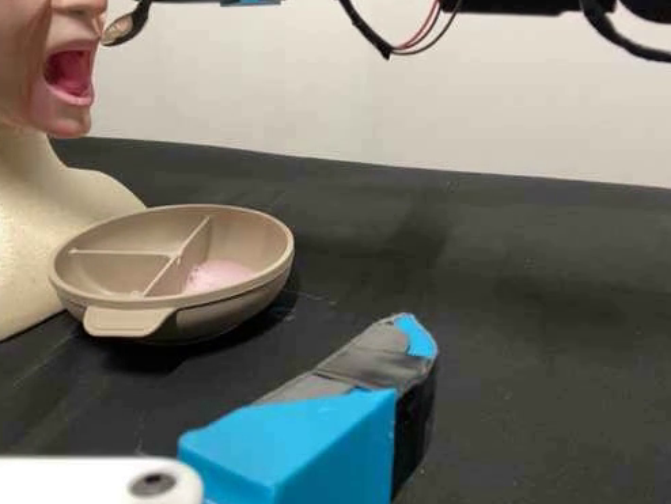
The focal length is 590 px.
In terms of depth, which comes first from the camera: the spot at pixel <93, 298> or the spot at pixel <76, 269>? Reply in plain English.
The spot at pixel <93, 298>.
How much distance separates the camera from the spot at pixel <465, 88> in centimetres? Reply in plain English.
It's about 71.4 centimetres away.
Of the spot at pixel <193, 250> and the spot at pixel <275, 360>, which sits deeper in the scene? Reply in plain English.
The spot at pixel <193, 250>.
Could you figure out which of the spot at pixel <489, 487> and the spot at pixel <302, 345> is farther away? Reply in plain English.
I'd go with the spot at pixel <302, 345>.
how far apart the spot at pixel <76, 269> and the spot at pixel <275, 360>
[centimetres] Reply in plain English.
~17.4 centimetres
